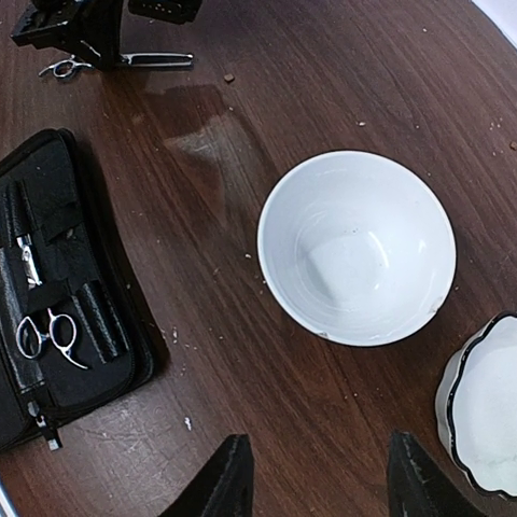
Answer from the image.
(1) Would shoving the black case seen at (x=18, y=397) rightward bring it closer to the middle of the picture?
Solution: yes
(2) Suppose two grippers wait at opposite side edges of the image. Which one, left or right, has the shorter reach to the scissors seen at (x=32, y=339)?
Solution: left
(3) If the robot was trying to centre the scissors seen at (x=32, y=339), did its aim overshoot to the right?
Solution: yes
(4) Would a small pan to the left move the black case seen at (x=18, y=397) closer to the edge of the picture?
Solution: no
